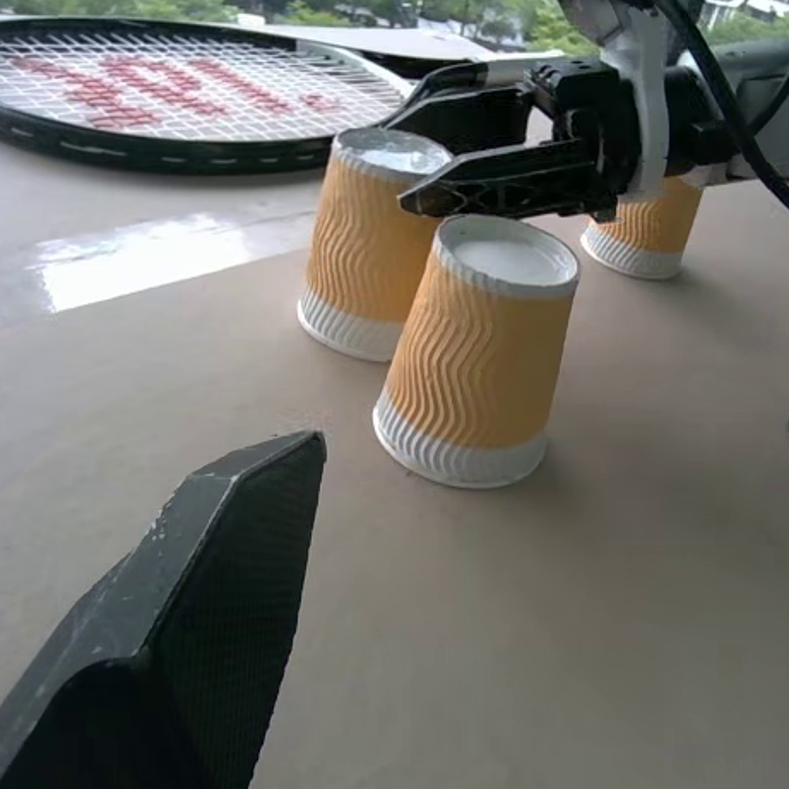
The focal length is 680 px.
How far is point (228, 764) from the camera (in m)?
0.068
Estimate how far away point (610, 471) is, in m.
0.279
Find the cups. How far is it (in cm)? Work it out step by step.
Location: (478, 351)
Edge pixels: (449, 484), (501, 217)
Size in the image = sqrt((501 - 449)**2 + (484 - 217)**2) = 272 px
Physical size ~ 10.0 cm
Distance from the camera = focal length * physical size / size in the image = 680 * 10.0 / 272 = 25.0 cm
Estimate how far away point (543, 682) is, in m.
0.198
